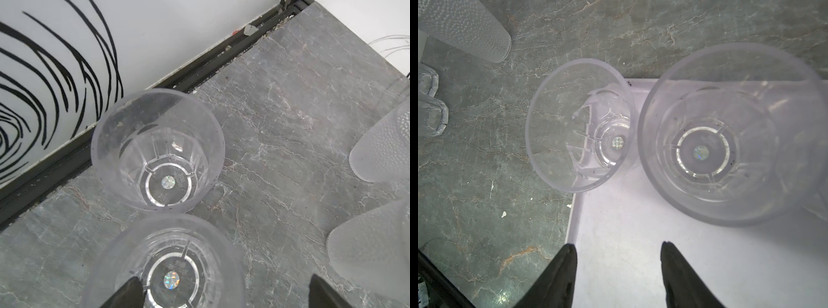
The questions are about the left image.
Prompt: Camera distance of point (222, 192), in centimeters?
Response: Around 22.6 cm.

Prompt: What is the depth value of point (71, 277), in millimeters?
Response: Depth: 183 mm.

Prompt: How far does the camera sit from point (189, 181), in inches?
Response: Roughly 8.7 in.

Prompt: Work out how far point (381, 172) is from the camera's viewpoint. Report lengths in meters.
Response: Its depth is about 0.220 m.

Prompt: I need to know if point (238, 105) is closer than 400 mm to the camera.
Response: Yes.

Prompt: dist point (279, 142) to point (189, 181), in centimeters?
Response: The distance is about 12.5 cm.

